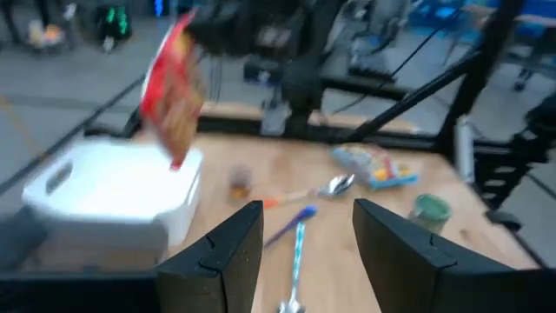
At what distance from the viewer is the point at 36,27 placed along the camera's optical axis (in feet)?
10.90

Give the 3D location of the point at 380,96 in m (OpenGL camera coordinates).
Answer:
(0.316, 0.196, -0.880)

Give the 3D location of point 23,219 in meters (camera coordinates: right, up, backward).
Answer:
(-0.306, -0.072, -0.332)

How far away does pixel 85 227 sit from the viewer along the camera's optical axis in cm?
33.9

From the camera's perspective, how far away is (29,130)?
206.2 cm

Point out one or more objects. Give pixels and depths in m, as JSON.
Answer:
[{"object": "packet", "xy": [175, 87], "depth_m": 0.270}, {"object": "container", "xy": [114, 196], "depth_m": 0.450}]

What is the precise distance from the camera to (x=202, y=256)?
6.4 centimetres

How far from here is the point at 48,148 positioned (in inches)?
75.55

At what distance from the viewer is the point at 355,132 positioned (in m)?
0.66

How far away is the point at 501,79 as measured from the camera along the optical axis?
412.8 centimetres

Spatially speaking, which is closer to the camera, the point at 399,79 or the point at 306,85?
the point at 306,85

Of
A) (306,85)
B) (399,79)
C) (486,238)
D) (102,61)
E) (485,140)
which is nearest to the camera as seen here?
(486,238)

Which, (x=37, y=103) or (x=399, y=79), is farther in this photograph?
(x=37, y=103)

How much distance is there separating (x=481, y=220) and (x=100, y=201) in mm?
647

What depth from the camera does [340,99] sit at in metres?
0.88

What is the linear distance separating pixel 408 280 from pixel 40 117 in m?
2.92

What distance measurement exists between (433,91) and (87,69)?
3.63 metres

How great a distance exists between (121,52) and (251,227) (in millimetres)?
4447
